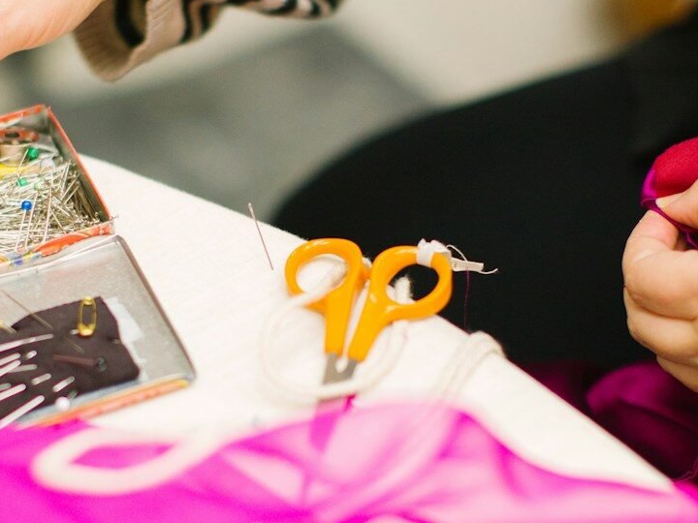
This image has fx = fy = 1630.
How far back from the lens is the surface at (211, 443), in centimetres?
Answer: 59.3 centimetres
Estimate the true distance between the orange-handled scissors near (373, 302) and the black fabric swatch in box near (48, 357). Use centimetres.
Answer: 12.6 centimetres
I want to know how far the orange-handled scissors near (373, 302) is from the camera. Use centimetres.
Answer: 62.7 centimetres
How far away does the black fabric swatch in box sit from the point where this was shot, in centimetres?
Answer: 61.0 centimetres
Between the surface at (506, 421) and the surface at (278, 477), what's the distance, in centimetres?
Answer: 8.8 centimetres
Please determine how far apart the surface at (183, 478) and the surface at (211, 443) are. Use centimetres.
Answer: 1.9 centimetres
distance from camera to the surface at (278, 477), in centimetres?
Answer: 58.0 centimetres
